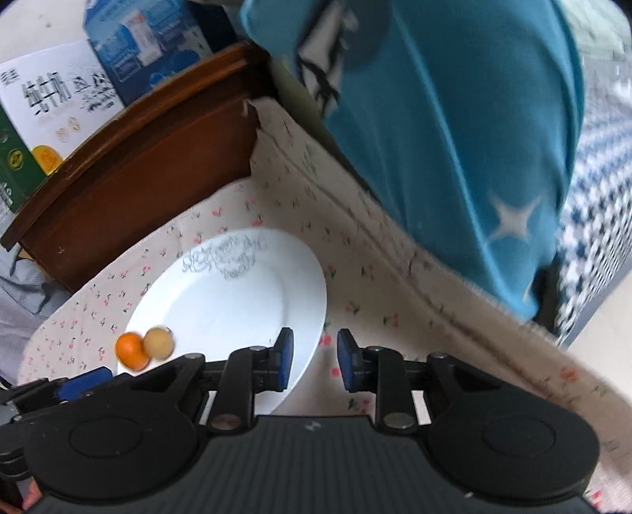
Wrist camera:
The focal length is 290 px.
Is the distance from the camera to the spot at pixel <298, 327> smaller than the distance from the camera to the spot at pixel <475, 354>? (yes/no) Answer: No.
Need to know if the spot at pixel <149, 182> is further from the camera than the spot at pixel <488, 129>. (yes/no) Answer: Yes.
how much behind the spot at pixel <392, 200> is the spot at pixel <147, 42>
Answer in inches. Answer: Approx. 8.6 inches.
Can you tell how far the spot at pixel <115, 64> is from the camera, in inches? Answer: Approx. 14.7 inches.
Length of the straight line joining the spot at pixel <488, 129> and the spot at pixel <115, 64>, in inches? Answer: Approx. 25.1 inches.
